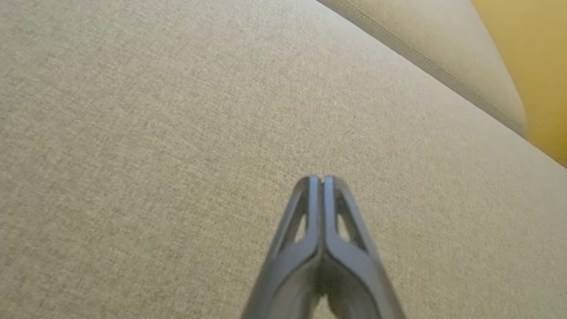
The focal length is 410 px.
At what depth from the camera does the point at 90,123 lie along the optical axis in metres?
0.201

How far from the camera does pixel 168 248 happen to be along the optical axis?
0.185 m

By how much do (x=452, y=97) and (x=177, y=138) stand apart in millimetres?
370

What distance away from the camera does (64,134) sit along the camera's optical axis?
0.628 ft

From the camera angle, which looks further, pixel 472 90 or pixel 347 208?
pixel 472 90

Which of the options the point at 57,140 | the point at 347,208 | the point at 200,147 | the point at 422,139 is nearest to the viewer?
the point at 347,208

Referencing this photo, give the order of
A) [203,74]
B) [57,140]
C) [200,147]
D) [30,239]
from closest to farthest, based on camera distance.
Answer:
1. [30,239]
2. [57,140]
3. [200,147]
4. [203,74]

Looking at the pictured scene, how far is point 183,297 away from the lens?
0.178 meters

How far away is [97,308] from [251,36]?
0.713ft

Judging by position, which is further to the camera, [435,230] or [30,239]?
[435,230]

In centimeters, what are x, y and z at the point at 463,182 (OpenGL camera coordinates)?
(15.1, -1.9, -33.7)

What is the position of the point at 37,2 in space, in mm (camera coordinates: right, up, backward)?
(-134, 86, -233)

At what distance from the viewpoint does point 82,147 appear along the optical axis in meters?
0.192

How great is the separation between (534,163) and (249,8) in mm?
371

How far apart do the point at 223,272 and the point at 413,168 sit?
0.587 ft

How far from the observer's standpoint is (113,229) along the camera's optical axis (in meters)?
0.178

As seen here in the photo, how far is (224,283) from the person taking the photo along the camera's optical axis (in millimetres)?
189

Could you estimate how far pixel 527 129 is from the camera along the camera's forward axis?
0.777m

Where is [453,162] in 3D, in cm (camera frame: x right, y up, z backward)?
(14.8, -0.3, -35.0)

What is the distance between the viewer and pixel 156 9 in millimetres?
278

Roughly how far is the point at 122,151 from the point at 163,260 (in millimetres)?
56

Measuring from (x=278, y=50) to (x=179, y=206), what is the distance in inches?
6.69

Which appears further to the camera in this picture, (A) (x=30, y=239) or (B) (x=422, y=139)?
(B) (x=422, y=139)
